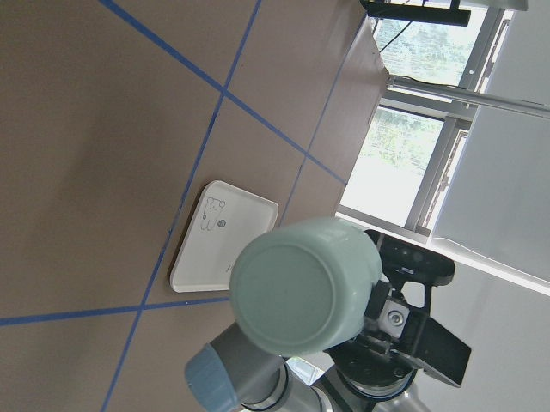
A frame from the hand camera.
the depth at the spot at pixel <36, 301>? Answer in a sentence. The range from the camera to the spot at pixel <36, 301> is 51.6 cm.
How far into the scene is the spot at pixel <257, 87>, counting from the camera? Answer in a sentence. The z-distance from the camera to the spot at pixel <257, 87> is 76.0 cm.
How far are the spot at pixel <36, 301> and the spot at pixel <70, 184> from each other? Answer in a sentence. Taking depth into account, the spot at pixel <36, 301> and the spot at pixel <70, 184> are 16.2 cm apart.
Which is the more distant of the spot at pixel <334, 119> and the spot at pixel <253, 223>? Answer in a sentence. Between the spot at pixel <334, 119> and the spot at pixel <253, 223>, the one lying at greater depth is the spot at pixel <334, 119>.
